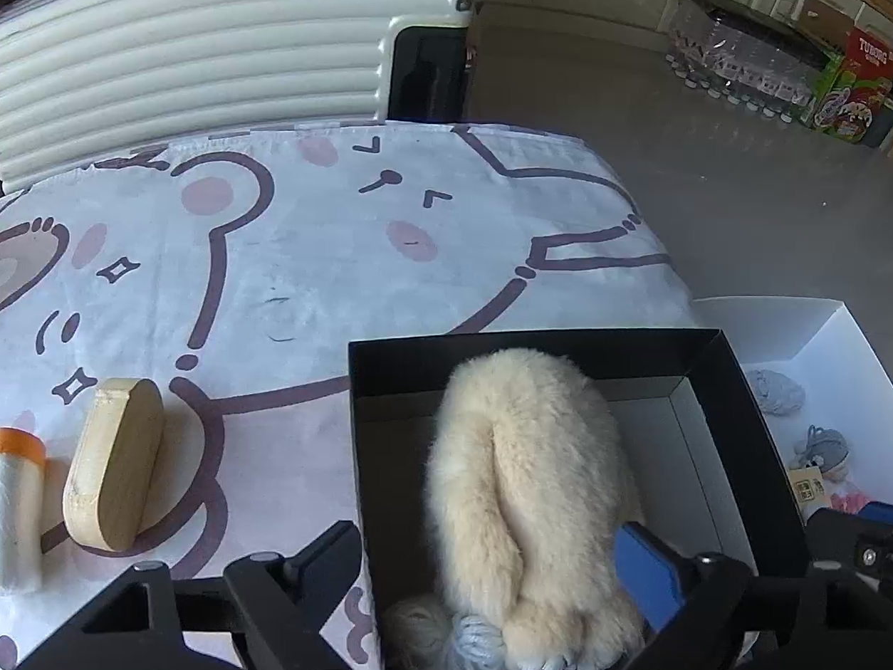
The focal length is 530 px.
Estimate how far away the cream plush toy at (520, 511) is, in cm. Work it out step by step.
Physical size ≈ 8.7 cm
Edges: (426, 511), (639, 511)
Size in pixels = 639 - 426 = 213 px
Depth = focal length × physical size / size in pixels = 530 × 8.7 / 213 = 21.6 cm
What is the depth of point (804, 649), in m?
0.061
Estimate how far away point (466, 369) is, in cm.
24.2
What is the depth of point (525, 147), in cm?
44.6
